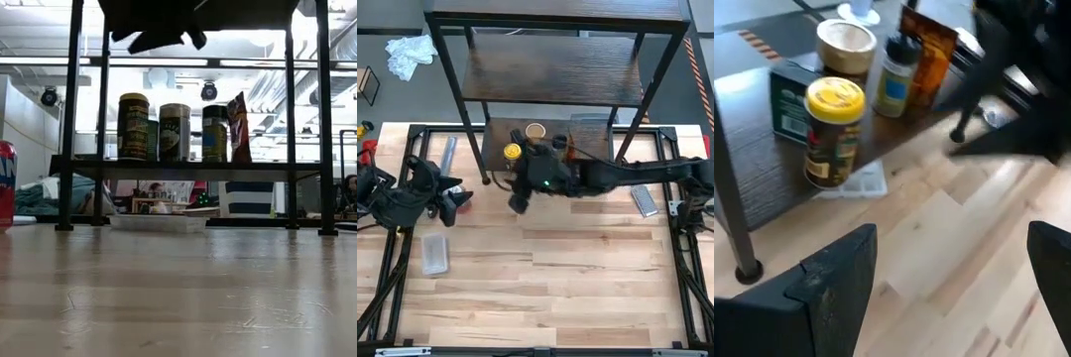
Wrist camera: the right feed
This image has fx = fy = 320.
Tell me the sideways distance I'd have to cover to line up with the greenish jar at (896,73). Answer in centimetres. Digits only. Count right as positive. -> -3.9
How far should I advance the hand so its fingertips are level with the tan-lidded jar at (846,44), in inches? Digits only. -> 9.7
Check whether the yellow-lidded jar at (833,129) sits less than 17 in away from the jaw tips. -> yes
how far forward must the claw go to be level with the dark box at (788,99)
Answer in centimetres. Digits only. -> 24.0
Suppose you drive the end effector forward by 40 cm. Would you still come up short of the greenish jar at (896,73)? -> no
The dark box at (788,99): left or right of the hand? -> left
